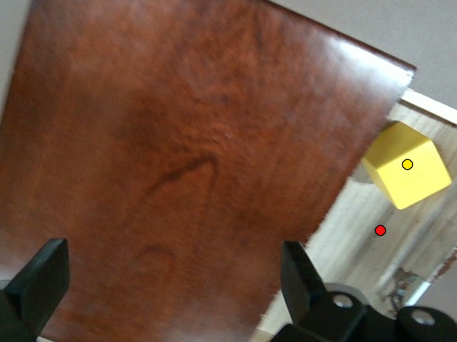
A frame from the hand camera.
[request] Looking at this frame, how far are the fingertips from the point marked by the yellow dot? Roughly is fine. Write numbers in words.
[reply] twenty-three centimetres
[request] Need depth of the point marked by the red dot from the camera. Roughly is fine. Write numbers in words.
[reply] thirty-seven centimetres
